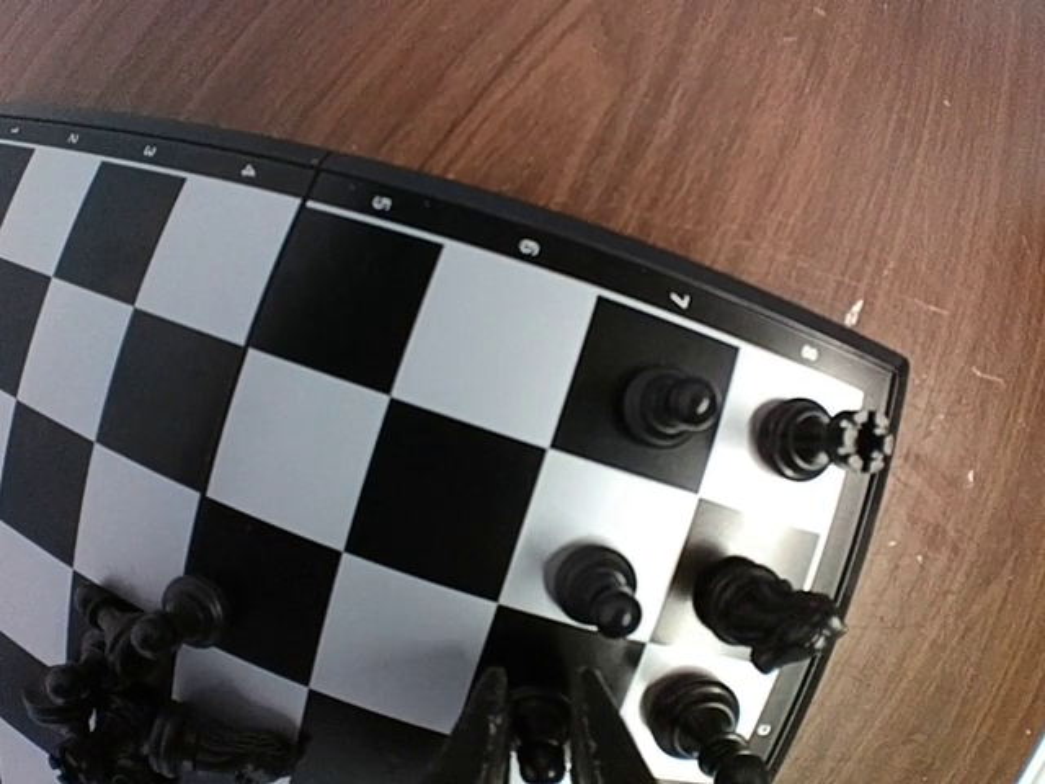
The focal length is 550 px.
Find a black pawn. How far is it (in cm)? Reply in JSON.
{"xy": [618, 611], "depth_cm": 8.3}
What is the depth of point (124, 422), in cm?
9.7
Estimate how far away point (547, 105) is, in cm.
12.4
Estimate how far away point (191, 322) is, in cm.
9.9
